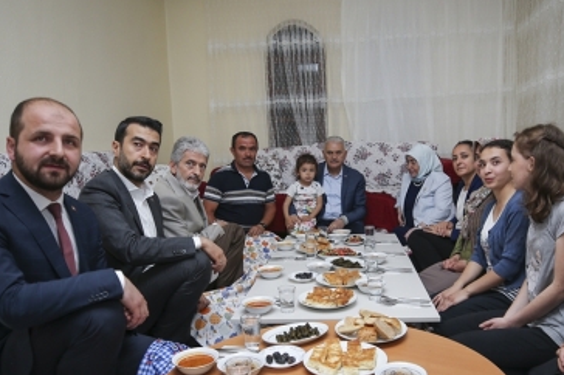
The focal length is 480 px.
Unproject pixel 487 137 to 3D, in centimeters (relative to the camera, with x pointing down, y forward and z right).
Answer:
(-58, 544, 240)

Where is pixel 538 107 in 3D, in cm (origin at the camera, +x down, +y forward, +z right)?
(-78, 458, 253)

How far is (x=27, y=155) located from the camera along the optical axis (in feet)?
6.52

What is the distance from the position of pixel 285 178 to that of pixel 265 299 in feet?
11.8

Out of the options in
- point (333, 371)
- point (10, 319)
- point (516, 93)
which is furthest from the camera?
point (516, 93)

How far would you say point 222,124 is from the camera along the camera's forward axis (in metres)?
5.96

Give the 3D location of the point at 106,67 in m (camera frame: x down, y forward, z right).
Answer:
(-1.04, 4.55, -1.54)

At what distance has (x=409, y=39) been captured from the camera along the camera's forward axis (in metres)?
5.54

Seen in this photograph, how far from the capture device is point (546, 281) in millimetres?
1940

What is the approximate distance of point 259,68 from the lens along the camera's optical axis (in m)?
5.87

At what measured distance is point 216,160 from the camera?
19.6 ft

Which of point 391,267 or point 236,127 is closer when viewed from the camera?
point 391,267

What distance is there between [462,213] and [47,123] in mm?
2911

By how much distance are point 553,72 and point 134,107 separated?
13.2ft

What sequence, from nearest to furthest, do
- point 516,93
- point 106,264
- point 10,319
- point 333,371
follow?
point 333,371, point 10,319, point 106,264, point 516,93

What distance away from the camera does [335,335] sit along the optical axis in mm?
1713

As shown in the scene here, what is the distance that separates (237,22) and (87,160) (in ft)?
9.56

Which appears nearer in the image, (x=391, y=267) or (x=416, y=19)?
(x=391, y=267)

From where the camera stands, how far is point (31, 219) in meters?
1.95

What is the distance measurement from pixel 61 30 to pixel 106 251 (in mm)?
2101

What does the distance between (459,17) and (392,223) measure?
96.1 inches

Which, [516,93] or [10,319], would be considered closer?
[10,319]

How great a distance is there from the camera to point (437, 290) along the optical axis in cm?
293
